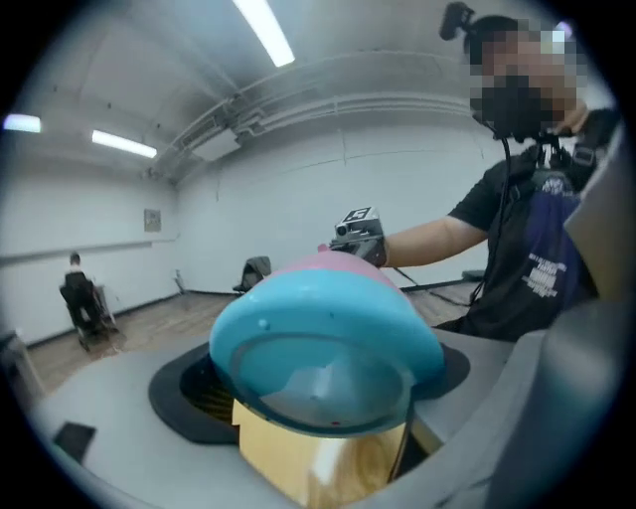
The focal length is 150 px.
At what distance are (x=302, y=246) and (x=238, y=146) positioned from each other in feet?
7.814

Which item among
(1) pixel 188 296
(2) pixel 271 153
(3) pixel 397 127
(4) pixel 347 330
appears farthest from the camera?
(1) pixel 188 296

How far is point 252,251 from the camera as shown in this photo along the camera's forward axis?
2816 mm

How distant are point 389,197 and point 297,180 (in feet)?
5.111

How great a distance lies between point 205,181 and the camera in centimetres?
294.9

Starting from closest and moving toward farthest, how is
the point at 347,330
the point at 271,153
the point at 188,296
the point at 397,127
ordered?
the point at 347,330 < the point at 397,127 < the point at 271,153 < the point at 188,296

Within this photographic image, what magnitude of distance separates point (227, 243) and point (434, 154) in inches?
169.42

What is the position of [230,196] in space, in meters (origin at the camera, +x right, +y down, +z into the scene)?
(-1.856, -1.168, 2.814)

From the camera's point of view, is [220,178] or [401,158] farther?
[220,178]

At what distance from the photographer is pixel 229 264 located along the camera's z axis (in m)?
2.990

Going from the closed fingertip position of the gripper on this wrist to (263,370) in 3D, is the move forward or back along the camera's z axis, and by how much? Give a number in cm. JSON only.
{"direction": "back", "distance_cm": 3.7}

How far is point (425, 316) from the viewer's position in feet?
4.931

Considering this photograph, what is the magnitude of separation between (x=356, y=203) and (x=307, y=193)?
83.5 centimetres

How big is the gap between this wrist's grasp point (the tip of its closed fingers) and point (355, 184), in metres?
2.512

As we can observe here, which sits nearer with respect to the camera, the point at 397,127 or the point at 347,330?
the point at 347,330

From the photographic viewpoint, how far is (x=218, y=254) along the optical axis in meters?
3.031

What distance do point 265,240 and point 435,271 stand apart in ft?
9.870

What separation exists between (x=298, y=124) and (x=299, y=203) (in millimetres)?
1583

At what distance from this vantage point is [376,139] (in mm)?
2086

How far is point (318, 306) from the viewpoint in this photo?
0.068m

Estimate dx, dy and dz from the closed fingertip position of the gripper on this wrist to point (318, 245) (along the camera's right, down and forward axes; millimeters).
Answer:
(5, -161, 2408)

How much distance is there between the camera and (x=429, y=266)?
2.067m

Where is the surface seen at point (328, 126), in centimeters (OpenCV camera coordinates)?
(19.2, -223.5, 222.9)

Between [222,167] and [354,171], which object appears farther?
[222,167]

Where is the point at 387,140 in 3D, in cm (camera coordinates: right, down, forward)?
(115.9, -185.6, 204.4)

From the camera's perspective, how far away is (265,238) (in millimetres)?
2721

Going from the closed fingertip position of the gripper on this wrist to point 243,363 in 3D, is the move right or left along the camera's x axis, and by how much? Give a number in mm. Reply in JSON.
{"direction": "left", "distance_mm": 53}
